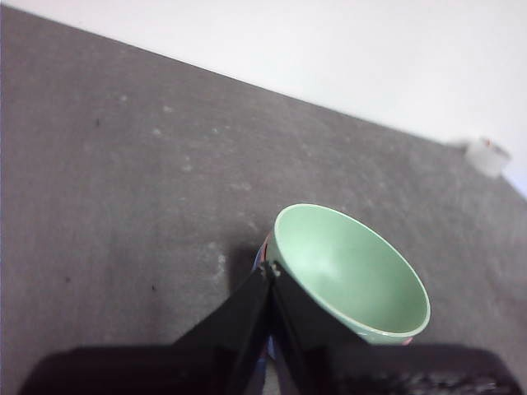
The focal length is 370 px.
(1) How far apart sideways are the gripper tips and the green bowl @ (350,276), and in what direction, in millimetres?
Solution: 84 mm to the right
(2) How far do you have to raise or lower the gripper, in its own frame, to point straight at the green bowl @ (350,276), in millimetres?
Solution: 141 mm down
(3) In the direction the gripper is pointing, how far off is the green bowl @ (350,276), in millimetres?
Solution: ~222 mm
